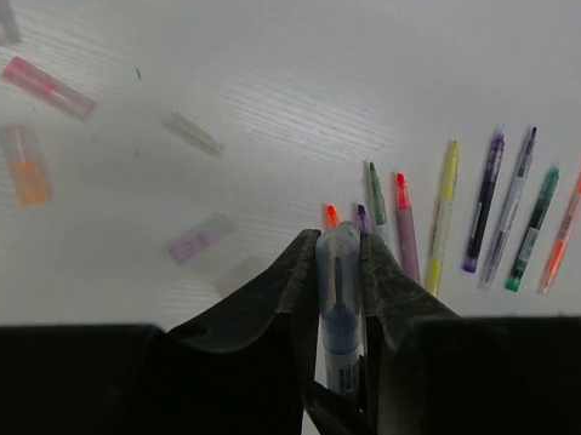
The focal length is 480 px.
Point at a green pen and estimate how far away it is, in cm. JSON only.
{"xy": [551, 181], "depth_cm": 42.0}
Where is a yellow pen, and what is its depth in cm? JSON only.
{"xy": [450, 172], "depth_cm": 36.1}
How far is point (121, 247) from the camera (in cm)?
26.4
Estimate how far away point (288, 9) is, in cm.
28.7
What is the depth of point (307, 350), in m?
0.106
